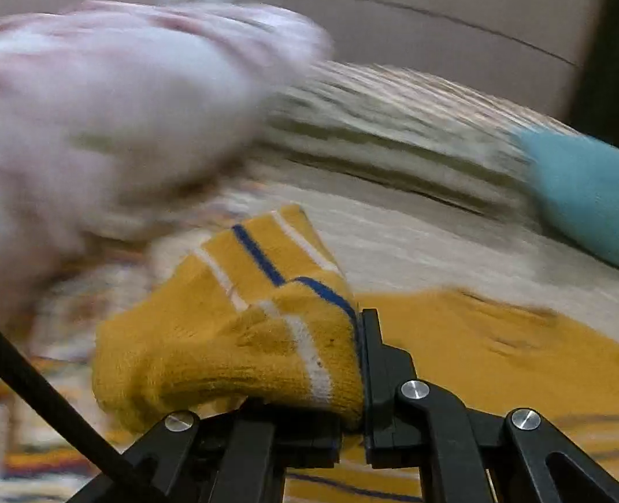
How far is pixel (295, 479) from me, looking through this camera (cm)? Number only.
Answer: 22.6
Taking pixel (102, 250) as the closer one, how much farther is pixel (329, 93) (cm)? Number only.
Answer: 14.9
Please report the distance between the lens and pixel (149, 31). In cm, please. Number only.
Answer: 33.9
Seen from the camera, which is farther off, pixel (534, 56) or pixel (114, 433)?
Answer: pixel (534, 56)
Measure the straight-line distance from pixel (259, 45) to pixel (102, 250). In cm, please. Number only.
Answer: 39.0
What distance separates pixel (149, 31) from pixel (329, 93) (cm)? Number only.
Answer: 30.3
